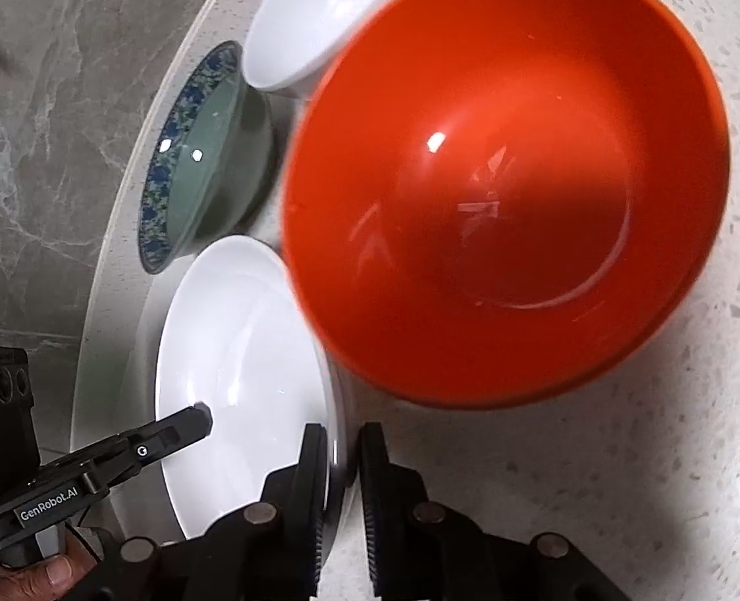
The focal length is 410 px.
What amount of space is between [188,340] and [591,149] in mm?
187

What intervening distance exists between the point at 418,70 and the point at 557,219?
5.8 centimetres

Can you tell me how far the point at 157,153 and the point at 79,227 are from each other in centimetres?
12.6

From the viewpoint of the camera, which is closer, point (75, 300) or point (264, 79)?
point (264, 79)

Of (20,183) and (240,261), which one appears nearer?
(240,261)

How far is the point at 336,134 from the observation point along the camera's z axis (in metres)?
0.109

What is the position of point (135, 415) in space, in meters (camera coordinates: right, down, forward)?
(-0.254, 0.123, 0.371)

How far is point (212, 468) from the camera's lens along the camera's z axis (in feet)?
0.585

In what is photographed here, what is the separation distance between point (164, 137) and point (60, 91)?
0.107 meters

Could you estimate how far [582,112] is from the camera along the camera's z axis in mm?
94

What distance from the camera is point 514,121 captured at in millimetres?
108

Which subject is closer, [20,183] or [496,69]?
[496,69]

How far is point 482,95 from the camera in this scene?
10.9 cm

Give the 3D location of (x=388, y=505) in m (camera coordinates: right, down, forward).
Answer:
(0.005, 0.045, 0.081)

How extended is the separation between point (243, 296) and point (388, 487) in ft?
0.378

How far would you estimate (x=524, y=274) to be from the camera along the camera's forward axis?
0.106 meters

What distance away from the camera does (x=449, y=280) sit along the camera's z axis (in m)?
0.117

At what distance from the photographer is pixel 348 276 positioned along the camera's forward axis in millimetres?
110

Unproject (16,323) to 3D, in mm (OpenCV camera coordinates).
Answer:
(-377, 17, 305)

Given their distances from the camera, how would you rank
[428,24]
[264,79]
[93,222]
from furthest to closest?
[93,222] → [264,79] → [428,24]

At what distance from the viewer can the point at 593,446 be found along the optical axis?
0.090 meters

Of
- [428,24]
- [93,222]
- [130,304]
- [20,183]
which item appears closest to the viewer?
[428,24]

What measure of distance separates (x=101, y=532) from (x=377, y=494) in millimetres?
558
